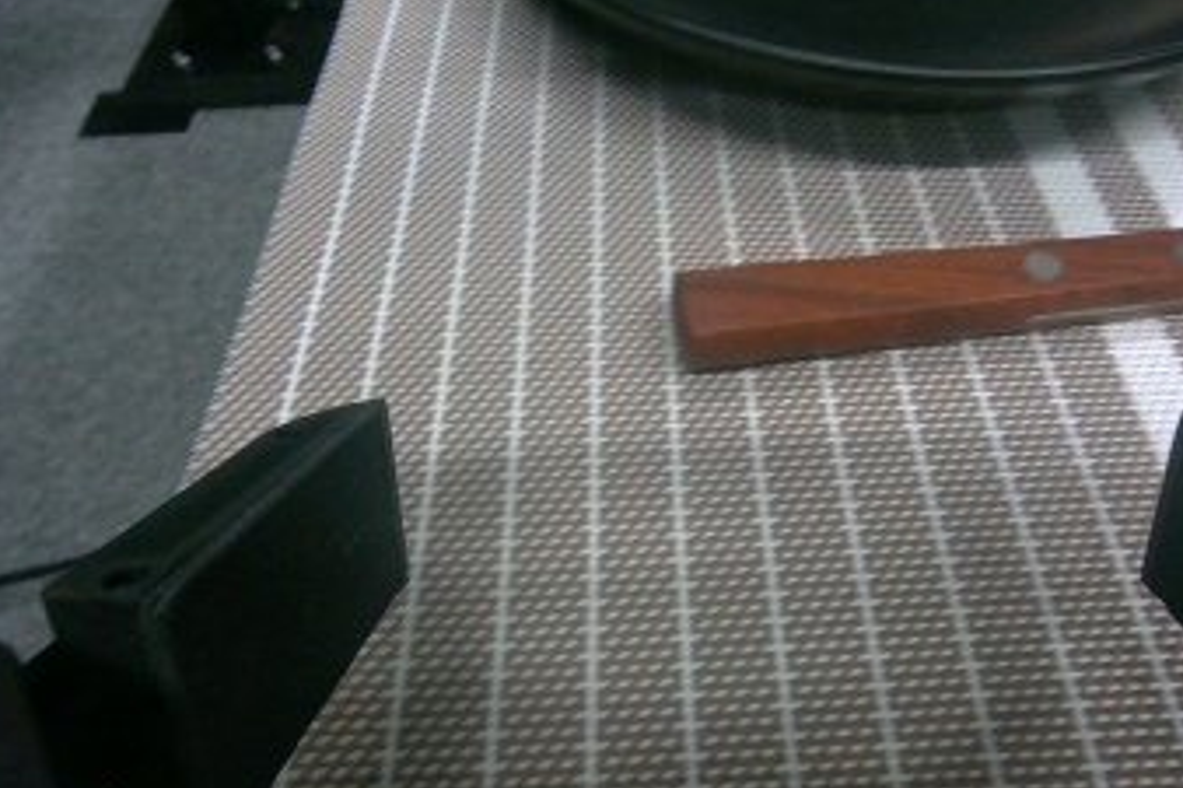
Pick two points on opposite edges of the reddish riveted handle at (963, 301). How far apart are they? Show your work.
Physical span: about 1.4 cm
Opposite edges: (957, 250), (967, 333)
Span in the image = sqrt((967 - 957)^2 + (333 - 250)^2) = 84 px
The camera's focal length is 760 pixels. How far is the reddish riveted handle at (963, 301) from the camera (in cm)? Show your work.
Depth = focal length * physical span / span in the image = 760 * 1.4 / 84 = 12.7 cm
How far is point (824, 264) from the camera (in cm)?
12.6
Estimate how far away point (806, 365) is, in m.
0.130
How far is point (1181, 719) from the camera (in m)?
0.099
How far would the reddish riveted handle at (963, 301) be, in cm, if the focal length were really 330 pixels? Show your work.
Depth = focal length * physical span / span in the image = 330 * 1.4 / 84 = 5.5 cm
